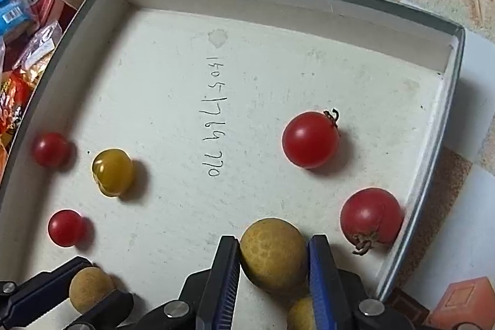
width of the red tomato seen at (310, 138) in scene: 22 millimetres
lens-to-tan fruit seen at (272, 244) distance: 112 millimetres
